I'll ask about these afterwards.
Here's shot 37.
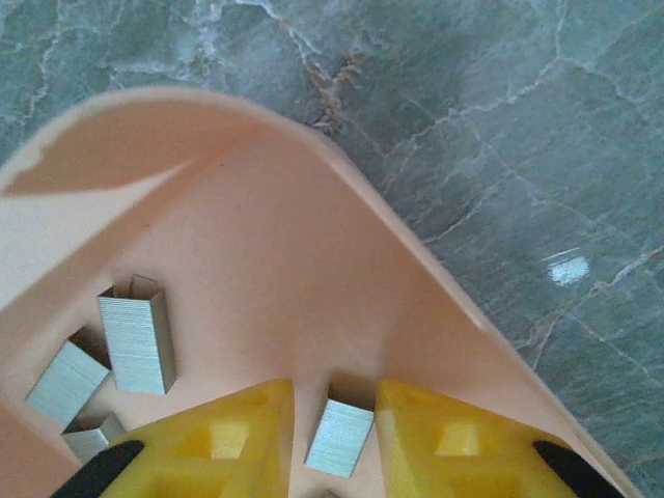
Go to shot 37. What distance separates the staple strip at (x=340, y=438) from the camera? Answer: ~9.7 centimetres.
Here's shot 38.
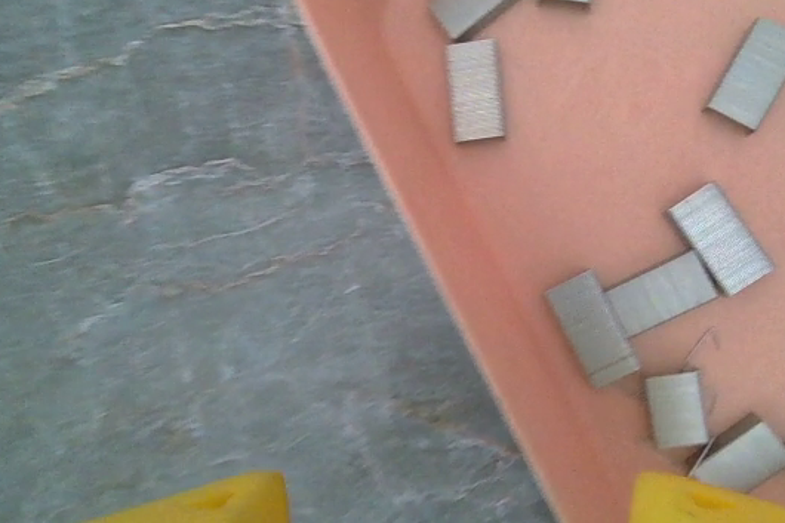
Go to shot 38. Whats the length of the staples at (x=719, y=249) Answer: ~2.5 centimetres.
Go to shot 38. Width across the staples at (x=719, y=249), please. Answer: ~1.2 centimetres.
